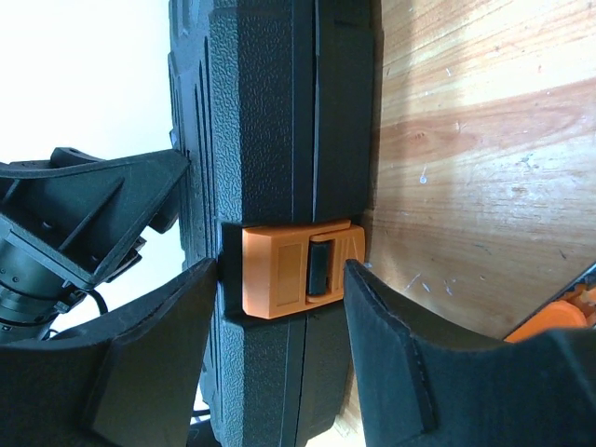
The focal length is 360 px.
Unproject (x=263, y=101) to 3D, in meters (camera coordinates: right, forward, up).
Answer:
(-0.011, 0.128, 0.042)

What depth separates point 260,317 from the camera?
0.151m

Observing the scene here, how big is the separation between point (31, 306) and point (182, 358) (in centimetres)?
18.4

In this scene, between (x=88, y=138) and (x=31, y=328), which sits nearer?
(x=31, y=328)

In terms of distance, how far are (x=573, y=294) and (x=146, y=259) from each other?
2.191 feet

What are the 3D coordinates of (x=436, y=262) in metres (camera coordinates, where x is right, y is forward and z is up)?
(0.051, 0.130, -0.015)

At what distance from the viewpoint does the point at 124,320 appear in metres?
0.084

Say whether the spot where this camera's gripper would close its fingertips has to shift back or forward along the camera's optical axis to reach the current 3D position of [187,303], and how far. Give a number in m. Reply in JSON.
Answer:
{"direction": "back", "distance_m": 0.041}

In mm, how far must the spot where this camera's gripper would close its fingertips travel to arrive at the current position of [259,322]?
26

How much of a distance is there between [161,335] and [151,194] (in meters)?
0.125

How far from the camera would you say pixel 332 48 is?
5.23 inches

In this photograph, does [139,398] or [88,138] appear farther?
[88,138]

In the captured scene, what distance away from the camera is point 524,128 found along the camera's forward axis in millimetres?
96

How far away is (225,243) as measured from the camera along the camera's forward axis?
145 mm

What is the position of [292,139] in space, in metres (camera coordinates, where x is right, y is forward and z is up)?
(-0.001, 0.136, 0.031)

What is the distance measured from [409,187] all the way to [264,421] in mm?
130

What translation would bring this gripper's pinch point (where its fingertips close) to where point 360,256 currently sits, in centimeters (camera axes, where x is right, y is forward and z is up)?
(3.6, 1.5, 0.3)

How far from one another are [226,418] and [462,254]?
0.135 metres

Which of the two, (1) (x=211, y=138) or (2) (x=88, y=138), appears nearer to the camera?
(1) (x=211, y=138)

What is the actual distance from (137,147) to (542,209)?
2.167 feet

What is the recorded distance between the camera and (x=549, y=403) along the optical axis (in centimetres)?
3.5

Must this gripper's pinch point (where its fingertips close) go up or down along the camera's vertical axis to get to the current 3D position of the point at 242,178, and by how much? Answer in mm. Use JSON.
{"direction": "up", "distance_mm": 35}

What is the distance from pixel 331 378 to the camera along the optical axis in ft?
0.617

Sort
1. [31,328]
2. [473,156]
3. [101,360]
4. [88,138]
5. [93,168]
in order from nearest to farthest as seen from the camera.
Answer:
[101,360]
[473,156]
[93,168]
[31,328]
[88,138]

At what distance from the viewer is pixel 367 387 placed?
10.4cm

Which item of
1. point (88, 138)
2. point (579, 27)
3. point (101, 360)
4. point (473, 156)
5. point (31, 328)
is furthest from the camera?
point (88, 138)

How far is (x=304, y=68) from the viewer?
13.0 centimetres
